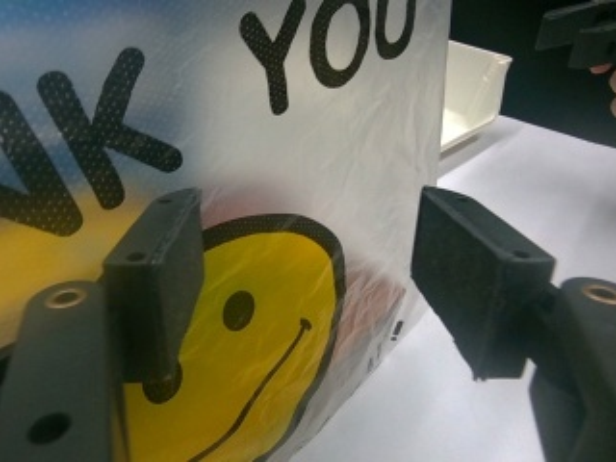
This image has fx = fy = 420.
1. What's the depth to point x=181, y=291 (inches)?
Roughly 3 inches from the viewpoint.
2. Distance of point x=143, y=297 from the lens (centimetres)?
7 centimetres, roughly.
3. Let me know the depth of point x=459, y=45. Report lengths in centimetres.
The camera is 49 centimetres from point x=459, y=45.
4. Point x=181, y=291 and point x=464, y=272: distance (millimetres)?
Straight line: 59 millimetres.
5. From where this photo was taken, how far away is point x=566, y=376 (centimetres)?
Looks like 7 centimetres.
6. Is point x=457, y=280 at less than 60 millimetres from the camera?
no
